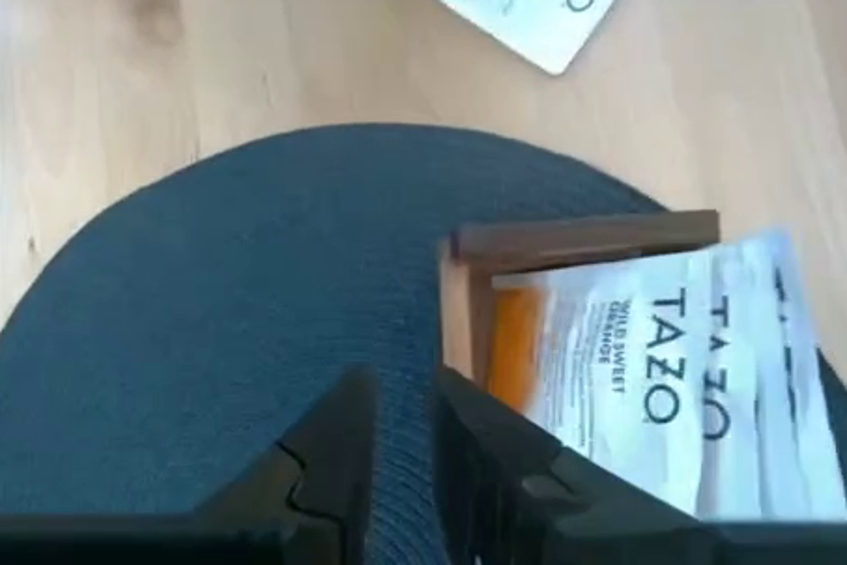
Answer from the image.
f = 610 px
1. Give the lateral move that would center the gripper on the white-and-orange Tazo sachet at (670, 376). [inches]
2.9 inches to the right
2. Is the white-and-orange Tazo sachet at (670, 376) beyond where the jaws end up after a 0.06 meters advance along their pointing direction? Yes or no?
no
